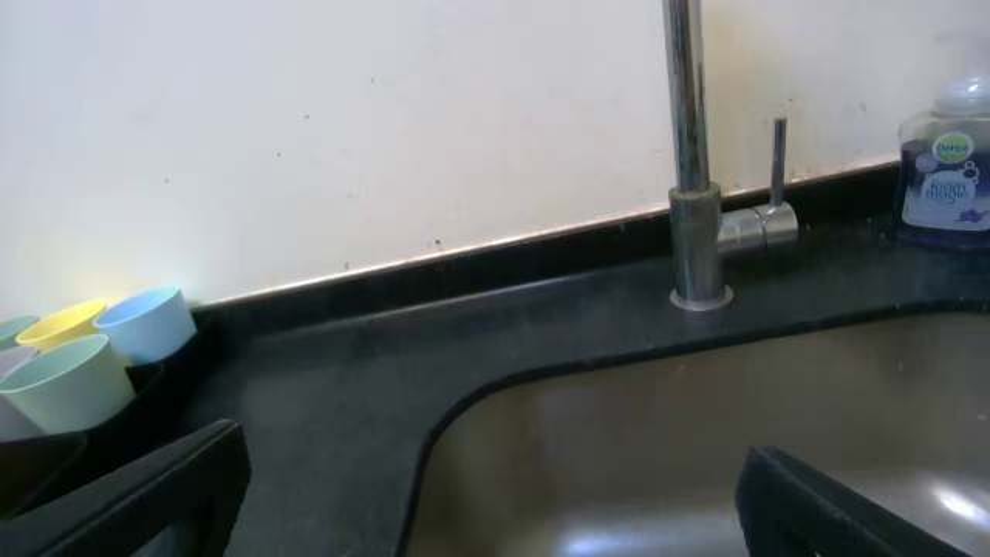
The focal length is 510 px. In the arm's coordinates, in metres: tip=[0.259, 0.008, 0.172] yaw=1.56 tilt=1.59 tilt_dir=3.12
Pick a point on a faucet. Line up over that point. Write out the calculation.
Faucet: pixel (713, 234)
Going straight down, the gripper lands: below the picture
Gap right in the picture ≈ 0.136 m
Gap up in the picture ≈ 0.284 m
Picture right, in the arm's axes = (cos(yaw), sin(yaw)) = (cos(1.56), sin(1.56)) = (0.011, 1.000)
Picture up, in the arm's axes = (-sin(yaw), cos(yaw)) = (-1.000, 0.011)
Move = gap right × picture right + gap up × picture up = 0.136 × (0.011, 1.000) + 0.284 × (-1.000, 0.011) = (-0.283, 0.139) m
New position = tip + move = (0.259, 0.008) + (-0.283, 0.139) = (-0.024, 0.147) m
Distance to move = √((-0.283)² + 0.139²) = 0.315 m
Lined up to begin with (within 0.02 m)? 0.315 ≥ 0.02, so no
